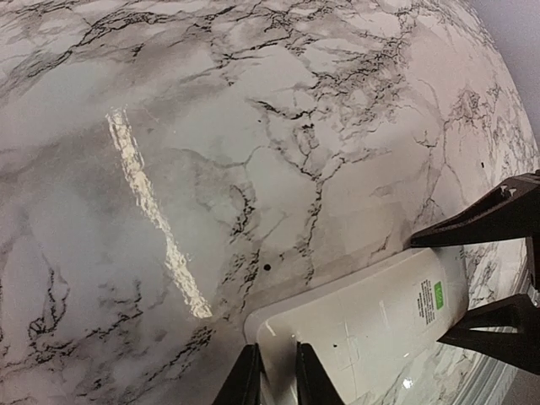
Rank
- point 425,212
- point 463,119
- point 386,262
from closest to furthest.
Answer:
point 386,262 → point 425,212 → point 463,119

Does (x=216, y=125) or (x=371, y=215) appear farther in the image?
(x=371, y=215)

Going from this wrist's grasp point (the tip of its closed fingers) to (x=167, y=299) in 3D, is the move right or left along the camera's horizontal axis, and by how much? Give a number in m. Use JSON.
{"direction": "left", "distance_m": 0.039}

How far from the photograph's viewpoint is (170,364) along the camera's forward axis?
0.089 meters

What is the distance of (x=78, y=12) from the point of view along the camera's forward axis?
0.282ft

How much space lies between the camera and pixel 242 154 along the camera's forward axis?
11.3 cm

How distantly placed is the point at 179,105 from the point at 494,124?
0.341 m

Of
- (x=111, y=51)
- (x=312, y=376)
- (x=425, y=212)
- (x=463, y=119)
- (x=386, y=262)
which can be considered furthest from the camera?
(x=463, y=119)

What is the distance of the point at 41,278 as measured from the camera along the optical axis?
7.3 cm

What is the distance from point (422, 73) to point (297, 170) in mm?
157

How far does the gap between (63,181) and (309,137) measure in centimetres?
10.5

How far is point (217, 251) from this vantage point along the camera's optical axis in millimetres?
103

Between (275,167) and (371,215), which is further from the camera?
(371,215)

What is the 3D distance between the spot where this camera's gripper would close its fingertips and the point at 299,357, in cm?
1.2

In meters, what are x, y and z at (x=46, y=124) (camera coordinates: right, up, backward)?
(-0.085, 0.031, -0.079)

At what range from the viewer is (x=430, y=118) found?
18.3 cm

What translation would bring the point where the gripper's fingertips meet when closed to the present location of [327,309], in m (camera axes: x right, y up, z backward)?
(0.018, 0.016, -0.007)

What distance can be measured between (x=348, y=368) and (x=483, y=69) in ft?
1.320

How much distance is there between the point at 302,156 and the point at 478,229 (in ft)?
0.317

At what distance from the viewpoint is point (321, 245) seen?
0.407ft

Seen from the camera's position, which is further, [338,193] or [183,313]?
[338,193]

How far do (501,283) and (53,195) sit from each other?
34.4 centimetres

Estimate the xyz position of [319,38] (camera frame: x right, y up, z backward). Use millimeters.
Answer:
(26, 99, -144)

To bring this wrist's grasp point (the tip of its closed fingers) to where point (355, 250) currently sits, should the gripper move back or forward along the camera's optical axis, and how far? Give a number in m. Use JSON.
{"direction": "forward", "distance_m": 0.039}

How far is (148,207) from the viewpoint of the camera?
94 mm

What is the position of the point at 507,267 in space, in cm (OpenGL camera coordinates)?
(24.6, -6.2, -22.8)

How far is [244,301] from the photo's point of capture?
0.345ft
